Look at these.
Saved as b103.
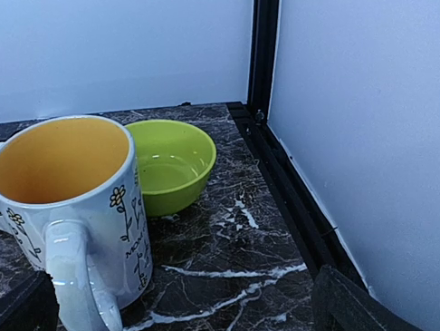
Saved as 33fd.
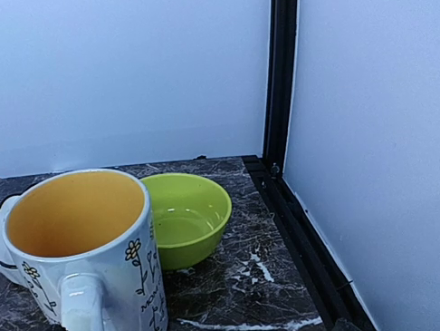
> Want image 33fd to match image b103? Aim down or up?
down
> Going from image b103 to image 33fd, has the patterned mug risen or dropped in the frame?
dropped
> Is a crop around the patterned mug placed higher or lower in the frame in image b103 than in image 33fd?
higher
